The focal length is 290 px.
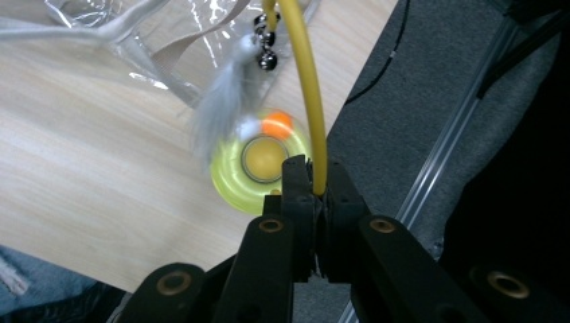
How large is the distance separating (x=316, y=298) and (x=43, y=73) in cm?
110.5

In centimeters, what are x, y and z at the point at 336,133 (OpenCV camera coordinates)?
(20.0, -10.7, 110.1)

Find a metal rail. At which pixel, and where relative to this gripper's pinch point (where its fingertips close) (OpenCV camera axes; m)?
(463, 113), offset (0.730, -0.208, 1.083)

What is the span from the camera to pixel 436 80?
3.801 ft

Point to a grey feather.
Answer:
[218,101]

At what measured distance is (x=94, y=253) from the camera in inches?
13.70

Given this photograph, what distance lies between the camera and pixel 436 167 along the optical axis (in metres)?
1.193

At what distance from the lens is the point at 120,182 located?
34.7 centimetres

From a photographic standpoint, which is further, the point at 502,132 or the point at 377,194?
the point at 502,132

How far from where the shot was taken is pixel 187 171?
36.2cm

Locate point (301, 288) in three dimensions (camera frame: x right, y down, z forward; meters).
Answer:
(0.070, 0.490, 1.128)

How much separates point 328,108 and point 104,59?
0.907ft

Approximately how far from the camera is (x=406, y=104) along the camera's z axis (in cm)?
114.4

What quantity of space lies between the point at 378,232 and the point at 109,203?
0.361 meters

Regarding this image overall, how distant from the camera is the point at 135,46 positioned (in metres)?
0.177

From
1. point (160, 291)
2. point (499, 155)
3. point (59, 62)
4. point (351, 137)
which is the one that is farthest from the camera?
point (499, 155)

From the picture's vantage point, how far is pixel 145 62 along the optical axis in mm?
189

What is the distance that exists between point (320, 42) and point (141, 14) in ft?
0.858

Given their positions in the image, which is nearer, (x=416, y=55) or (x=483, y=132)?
(x=416, y=55)
